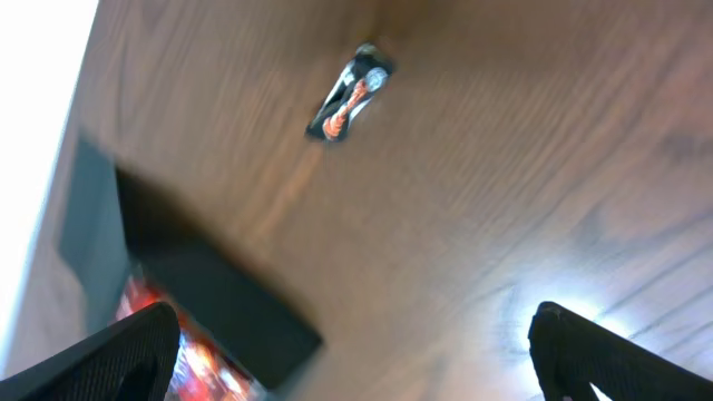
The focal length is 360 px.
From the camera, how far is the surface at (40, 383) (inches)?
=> 2.3 in.
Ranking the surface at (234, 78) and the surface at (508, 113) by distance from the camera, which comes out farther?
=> The surface at (234, 78).
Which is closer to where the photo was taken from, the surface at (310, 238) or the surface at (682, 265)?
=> The surface at (682, 265).
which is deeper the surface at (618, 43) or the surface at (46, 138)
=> The surface at (46, 138).
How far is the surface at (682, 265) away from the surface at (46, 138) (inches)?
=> 27.7 in.
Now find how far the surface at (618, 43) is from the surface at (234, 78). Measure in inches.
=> 11.9 in.
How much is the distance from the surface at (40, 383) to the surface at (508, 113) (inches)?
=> 10.2 in.
